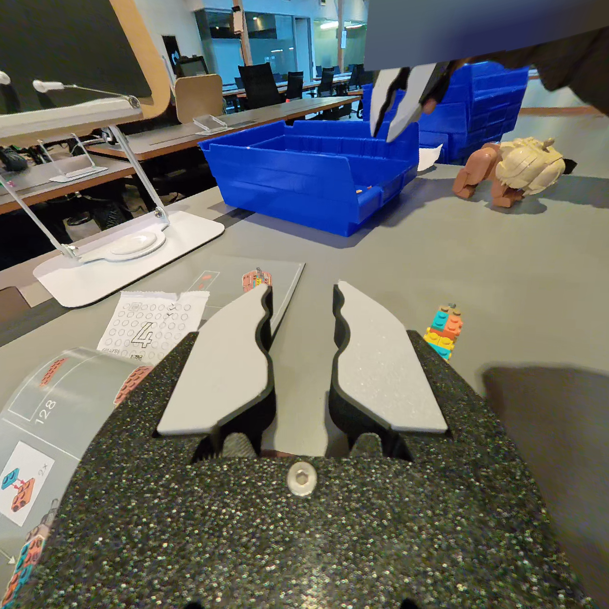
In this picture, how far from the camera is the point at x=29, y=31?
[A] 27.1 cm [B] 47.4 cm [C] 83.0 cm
A
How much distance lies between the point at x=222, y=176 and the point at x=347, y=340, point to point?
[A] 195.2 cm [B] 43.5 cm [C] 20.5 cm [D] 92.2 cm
B
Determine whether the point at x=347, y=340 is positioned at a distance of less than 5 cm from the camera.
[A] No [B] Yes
A
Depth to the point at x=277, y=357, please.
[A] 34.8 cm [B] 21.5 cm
B
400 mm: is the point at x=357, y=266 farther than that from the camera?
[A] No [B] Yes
A
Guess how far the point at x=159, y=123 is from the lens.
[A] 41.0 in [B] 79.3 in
B
